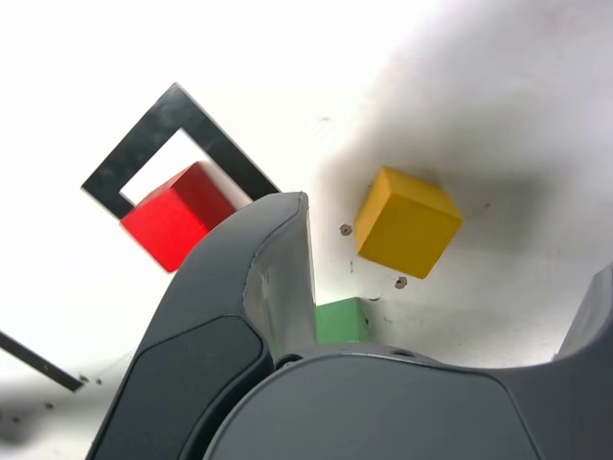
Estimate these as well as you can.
Which sits further from the lens, the green cube seen at (343, 320) or the red cube seen at (178, 215)?
A. the red cube B. the green cube
Answer: B
So how far is the yellow cube seen at (408, 222) from the green cube seen at (343, 320)?
A. 9.1 cm B. 42.4 cm C. 19.6 cm D. 91.5 cm
Answer: A
What distance separates the yellow cube seen at (408, 222) from the camera?
A. 37.6 cm B. 18.5 cm
Answer: B
Is point (432, 123) nearer the camera than point (446, 388) is?
A. No B. Yes
Answer: A
Let me know the depth of point (393, 177).
A. 20.0 cm B. 10.2 cm C. 39.3 cm
Answer: A
